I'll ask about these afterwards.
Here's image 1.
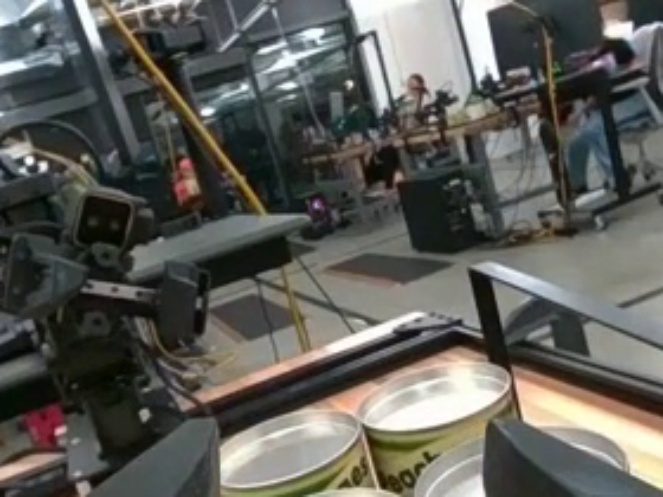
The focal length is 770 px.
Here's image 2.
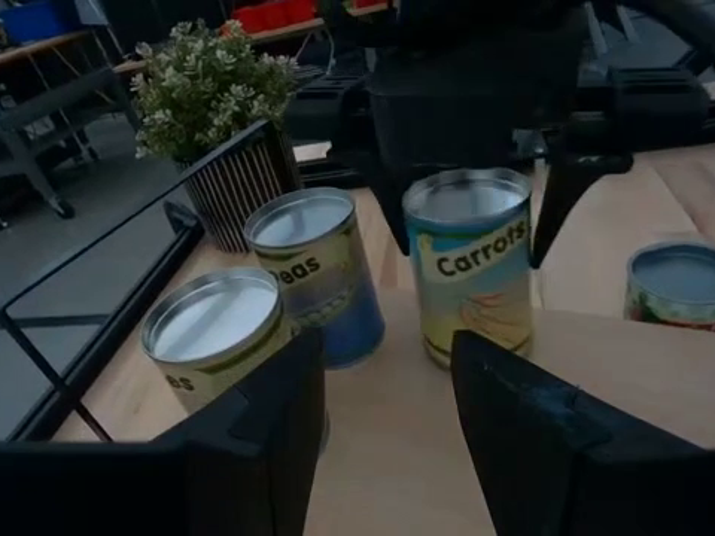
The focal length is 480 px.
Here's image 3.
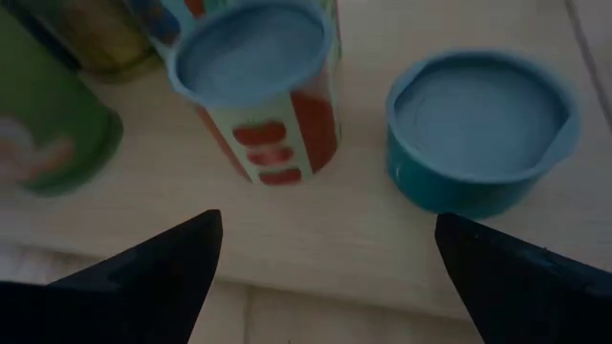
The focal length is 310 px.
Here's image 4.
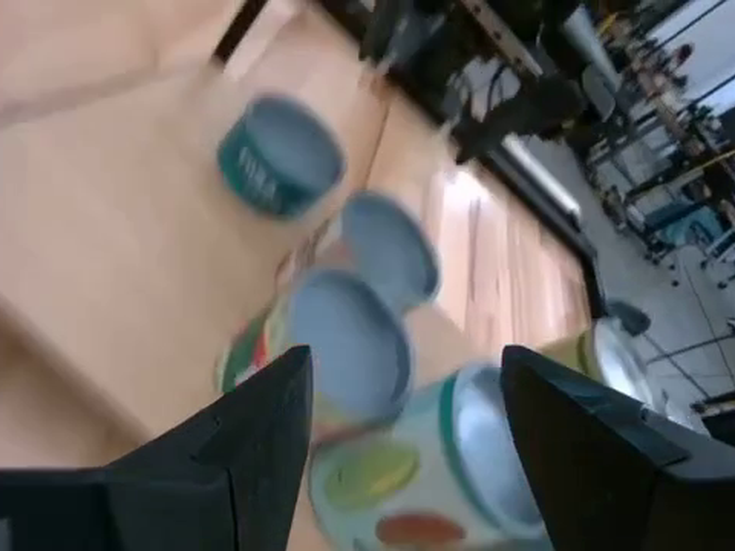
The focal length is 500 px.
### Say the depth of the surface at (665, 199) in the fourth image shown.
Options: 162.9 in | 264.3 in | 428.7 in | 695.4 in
162.9 in

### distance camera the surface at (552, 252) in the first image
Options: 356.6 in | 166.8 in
166.8 in

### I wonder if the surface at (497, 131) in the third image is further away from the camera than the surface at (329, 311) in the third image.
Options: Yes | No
No

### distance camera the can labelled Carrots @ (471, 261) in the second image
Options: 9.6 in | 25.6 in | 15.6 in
9.6 in

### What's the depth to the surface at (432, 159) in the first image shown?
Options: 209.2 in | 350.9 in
209.2 in

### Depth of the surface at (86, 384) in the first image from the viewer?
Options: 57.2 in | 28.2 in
28.2 in

